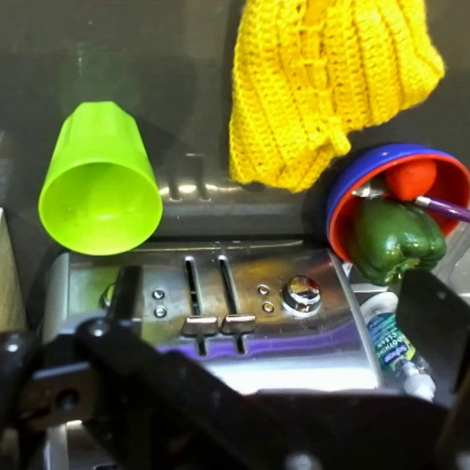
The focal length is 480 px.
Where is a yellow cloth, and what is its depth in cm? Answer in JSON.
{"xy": [339, 62], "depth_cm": 36.0}
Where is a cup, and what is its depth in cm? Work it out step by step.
Location: (98, 196)
Edge pixels: (72, 113), (114, 253)
Span in the image = sqrt((114 - 72)^2 + (253 - 113)^2) = 146 px
True span: about 11.9 cm
Distance = focal length * true span / span in the image = 480 * 11.9 / 146 = 39.1 cm
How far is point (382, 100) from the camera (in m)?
0.389
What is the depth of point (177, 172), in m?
0.456
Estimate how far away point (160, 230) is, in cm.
50.2
